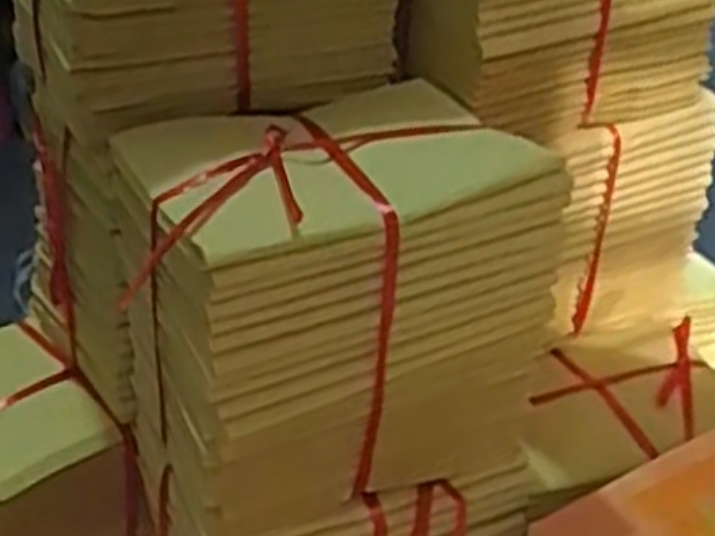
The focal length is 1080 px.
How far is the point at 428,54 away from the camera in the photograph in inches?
20.08

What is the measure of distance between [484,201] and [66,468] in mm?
251

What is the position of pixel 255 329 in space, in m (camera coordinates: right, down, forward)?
(-0.039, 0.023, 0.408)

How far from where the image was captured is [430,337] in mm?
451

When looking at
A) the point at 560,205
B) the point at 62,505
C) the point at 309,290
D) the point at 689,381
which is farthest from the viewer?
the point at 689,381

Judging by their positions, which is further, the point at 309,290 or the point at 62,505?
the point at 62,505

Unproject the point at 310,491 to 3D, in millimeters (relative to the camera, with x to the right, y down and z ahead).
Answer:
(-20, 95, 463)

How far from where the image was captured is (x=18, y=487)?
20.36 inches

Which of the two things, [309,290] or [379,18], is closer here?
[309,290]

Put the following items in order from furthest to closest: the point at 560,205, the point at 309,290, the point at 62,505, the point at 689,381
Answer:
the point at 689,381 > the point at 62,505 > the point at 560,205 > the point at 309,290

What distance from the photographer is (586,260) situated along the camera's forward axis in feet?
2.017

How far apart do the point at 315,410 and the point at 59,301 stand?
0.704 ft

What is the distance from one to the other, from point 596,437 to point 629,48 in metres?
0.206

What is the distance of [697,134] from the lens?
60.4cm

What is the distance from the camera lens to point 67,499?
540 mm

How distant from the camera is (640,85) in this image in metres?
0.563

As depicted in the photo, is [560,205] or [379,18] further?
[379,18]

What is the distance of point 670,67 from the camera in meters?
0.567

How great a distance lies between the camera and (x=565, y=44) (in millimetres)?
523

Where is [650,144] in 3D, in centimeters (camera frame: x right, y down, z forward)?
(16.1, -6.8, 59.1)

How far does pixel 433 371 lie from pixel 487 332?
29mm

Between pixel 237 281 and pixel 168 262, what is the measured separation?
0.032 meters

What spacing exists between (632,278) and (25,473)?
35.8 cm
